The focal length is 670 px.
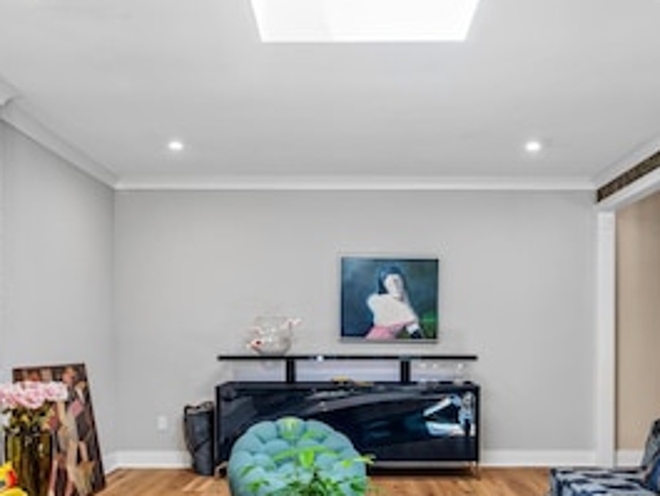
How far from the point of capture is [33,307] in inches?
181

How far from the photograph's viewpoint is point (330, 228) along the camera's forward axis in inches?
244

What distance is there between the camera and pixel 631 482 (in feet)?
11.7

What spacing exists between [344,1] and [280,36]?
0.35m

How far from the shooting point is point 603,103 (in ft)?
13.9

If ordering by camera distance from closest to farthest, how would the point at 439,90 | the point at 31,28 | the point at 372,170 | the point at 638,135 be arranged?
the point at 31,28 → the point at 439,90 → the point at 638,135 → the point at 372,170

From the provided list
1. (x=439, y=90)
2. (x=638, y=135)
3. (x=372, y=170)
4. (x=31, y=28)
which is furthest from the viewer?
(x=372, y=170)

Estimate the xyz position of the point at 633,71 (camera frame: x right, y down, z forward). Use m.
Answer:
(1.65, -0.92, 3.74)

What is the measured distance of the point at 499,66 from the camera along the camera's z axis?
3699 millimetres

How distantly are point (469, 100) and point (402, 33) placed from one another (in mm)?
920

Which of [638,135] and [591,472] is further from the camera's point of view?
[638,135]

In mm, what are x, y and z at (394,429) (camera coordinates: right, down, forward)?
(554, 1552, 5459)

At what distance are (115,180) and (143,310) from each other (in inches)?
46.0

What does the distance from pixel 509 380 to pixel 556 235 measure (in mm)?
1382

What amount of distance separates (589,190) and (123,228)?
4238 mm

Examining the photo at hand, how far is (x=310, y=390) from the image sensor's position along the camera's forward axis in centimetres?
554

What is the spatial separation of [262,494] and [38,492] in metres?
1.24

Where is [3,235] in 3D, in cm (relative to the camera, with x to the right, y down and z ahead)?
(-201, -4, 427)

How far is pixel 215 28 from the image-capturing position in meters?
3.34

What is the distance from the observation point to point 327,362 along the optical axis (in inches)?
237

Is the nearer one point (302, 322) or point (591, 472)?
point (591, 472)

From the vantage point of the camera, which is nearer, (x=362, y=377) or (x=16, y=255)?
(x=16, y=255)

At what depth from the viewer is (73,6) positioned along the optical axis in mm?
3140
